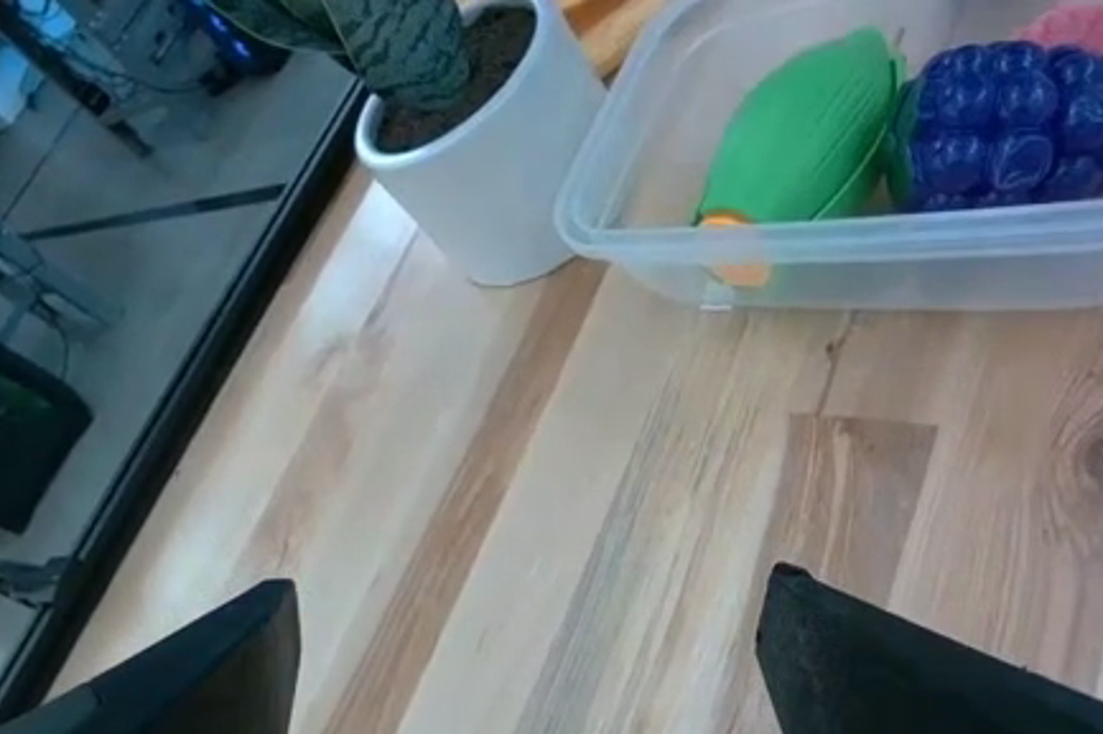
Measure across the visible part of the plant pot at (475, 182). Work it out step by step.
True span ≈ 8.7 cm
Edge pixels: (417, 224), (590, 69)
Apparent span = √((590 − 417)² + (224 − 69)²) = 232 px
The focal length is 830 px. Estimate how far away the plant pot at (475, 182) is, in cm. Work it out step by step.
Distance = focal length × true span / apparent span = 830 × 8.7 / 232 = 31.1 cm
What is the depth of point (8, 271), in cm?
299.1
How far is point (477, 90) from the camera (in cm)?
31.5
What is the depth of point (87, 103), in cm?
355.6
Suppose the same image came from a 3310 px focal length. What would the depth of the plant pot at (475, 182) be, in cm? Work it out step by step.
Distance = focal length × true span / apparent span = 3310 × 8.7 / 232 = 124.1 cm
